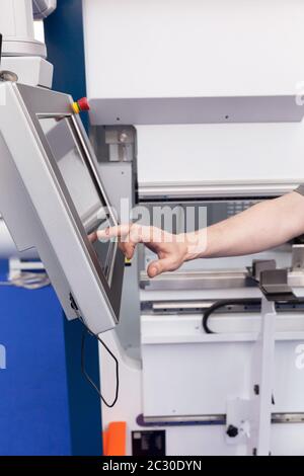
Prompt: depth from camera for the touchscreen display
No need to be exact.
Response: Depth: 1161 mm.

